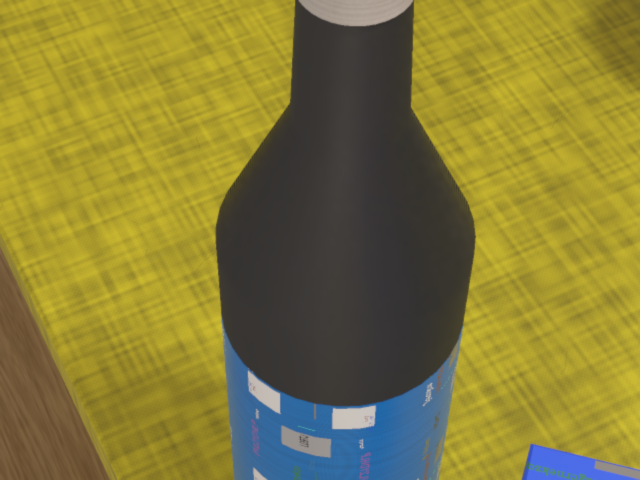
**Question:** The point at (185, 309) is how far from the point at (556, 377) (millimeters)?
**Answer:** Approx. 162 millimeters

**Question:** is the point at (448, 407) behind the point at (185, 309) depth-wise
Reply YES or NO.
**Answer:** NO

**Question:** In this image, which is closer: the point at (556, 377) or the point at (444, 181)?
**Answer:** The point at (444, 181)

**Question:** Distance between the point at (293, 455) and the point at (490, 47) please
Use millimeters.
**Answer:** Approx. 328 millimeters

**Question:** Please tell me the depth of the point at (293, 455) as seen from the camera. Use millimeters.
**Answer:** Approx. 460 millimeters

